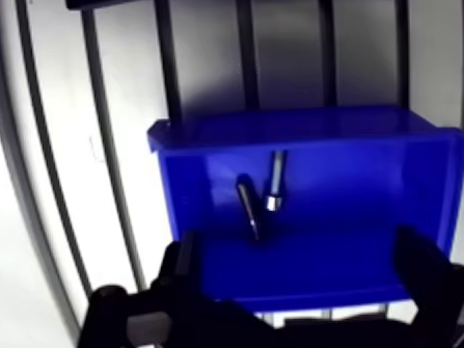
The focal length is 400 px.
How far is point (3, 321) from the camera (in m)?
0.331
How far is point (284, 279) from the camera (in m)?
0.237
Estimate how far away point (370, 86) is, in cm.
23.8
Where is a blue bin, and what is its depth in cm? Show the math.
Position in the image: (376, 163)
Edges: (306, 110), (317, 308)
Apparent size = √((317 - 306)² + (308 - 110)²) = 198 px
Real size ≈ 11.7 cm
Depth = focal length × real size / apparent size = 400 × 11.7 / 198 = 23.6 cm
